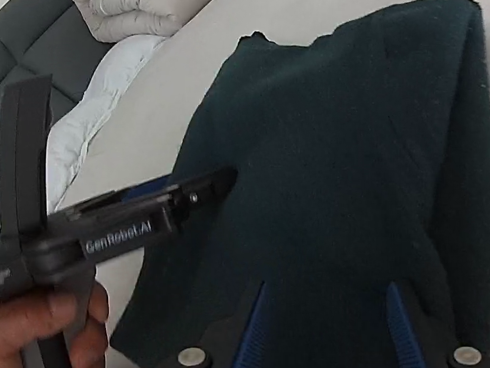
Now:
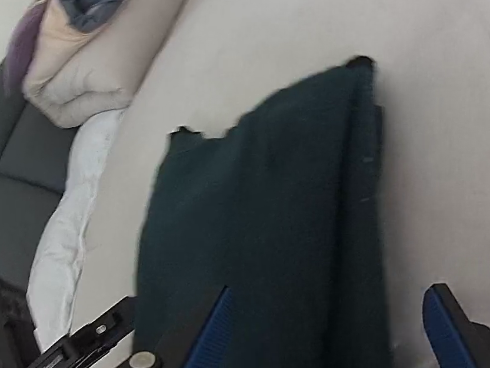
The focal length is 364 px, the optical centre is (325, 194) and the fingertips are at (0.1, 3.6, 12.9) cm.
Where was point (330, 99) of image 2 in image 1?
[456, 13]
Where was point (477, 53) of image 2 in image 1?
out of view
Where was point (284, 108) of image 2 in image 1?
[407, 12]
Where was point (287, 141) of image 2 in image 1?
[409, 36]
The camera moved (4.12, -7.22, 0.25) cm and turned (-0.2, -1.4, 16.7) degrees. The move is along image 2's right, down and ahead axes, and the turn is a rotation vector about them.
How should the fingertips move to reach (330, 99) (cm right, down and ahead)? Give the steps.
In image 1: (456, 13)
Lens distortion: too large to triangulate
Depth by eye ≈ 18.0 cm
Right of the camera = (x - centre x) * depth / focal length = (330 - 325) * 18.0 / 364 = 0.2 cm
Down from the camera = (y - centre y) * depth / focal length = (99 - 194) * 18.0 / 364 = -4.7 cm
Offset = (right, down, depth) - fingertips = (0.2, -4.7, 18.0) - (0.1, 3.6, 12.9) = (0.1, -8.3, 5.1) cm
Between the fingers? no
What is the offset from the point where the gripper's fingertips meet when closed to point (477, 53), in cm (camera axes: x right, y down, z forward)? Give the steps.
In image 1: out of view, so can't triangulate
Depth by eye ≈ 16.0 cm
Right of the camera ≈ 7.6 cm
Down from the camera ≈ -7.0 cm
Offset = (right, down, depth) - fingertips = (7.6, -7.0, 16.0) - (0.1, 3.6, 12.9) = (7.5, -10.6, 3.1) cm
Between the fingers? no
